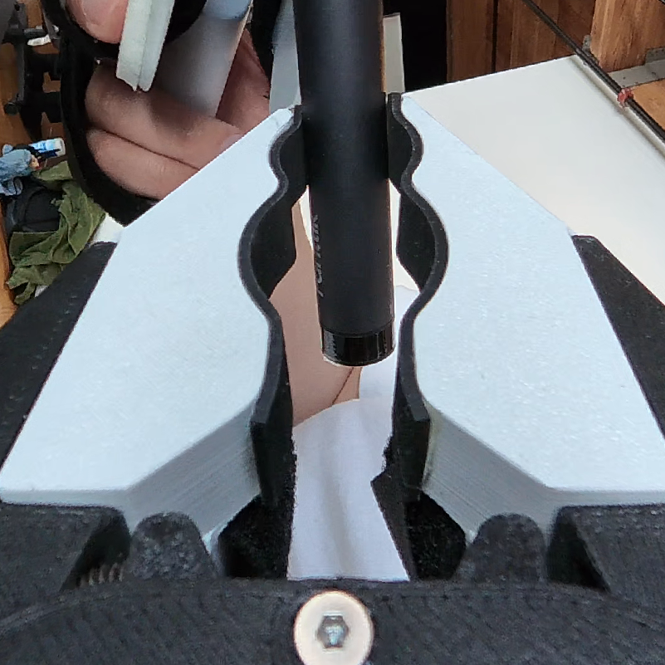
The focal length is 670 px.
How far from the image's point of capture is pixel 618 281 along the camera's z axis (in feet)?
0.285

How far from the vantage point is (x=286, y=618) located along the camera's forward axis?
2.30 inches

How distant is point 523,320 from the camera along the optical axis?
3.27 inches

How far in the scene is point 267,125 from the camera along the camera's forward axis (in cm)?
11.6

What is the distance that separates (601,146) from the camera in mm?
2942

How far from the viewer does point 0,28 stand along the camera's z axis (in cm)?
19.2

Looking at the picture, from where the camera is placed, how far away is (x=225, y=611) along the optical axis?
59 millimetres

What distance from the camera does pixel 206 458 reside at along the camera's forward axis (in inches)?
2.89

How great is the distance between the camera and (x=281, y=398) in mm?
79
